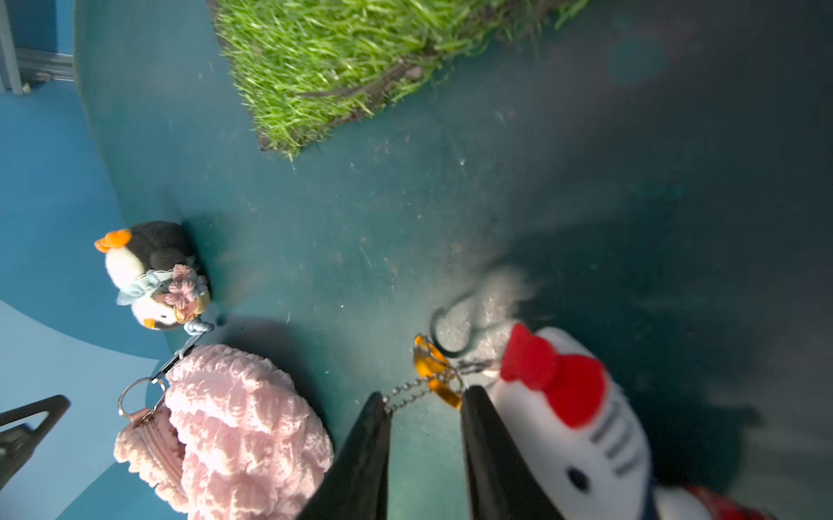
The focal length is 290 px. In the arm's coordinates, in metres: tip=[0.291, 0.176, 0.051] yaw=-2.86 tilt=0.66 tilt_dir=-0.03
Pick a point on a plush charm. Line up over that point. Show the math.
Plush charm: at (149, 251)
Spot straight below the gripper: (477, 348)
Offset right in the image ~ -0.348 m
Offset up in the image ~ -0.012 m (measured parallel to the ground, though from here the point appears above the landing spot)
Image right, in the arm's axes = (cos(yaw), sin(yaw)) = (cos(-2.86), sin(-2.86)) = (-0.961, -0.278)
Image up, in the arm's axes = (-sin(yaw), cos(yaw)) = (0.278, -0.961)
Move = offset right * image right + offset up * image up = -0.348 * (-0.961, -0.278) + (-0.012) * (0.278, -0.961) = (0.331, 0.108) m
Target = tip + move = (0.291, 0.176) + (0.331, 0.108) = (0.622, 0.284) m
Length of the move = sqrt(0.331**2 + 0.108**2) = 0.348 m
Lined up before moving (within 0.02 m)? 0.348 >= 0.02, so no
